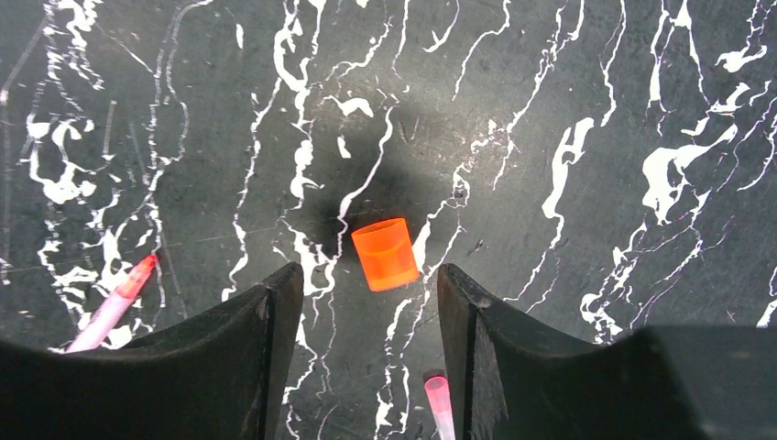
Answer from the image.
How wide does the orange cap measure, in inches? Looks like 1.0 inches.
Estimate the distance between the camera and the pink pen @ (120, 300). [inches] Somewhere near 7.8 inches.
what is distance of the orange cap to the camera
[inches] Around 7.5 inches.
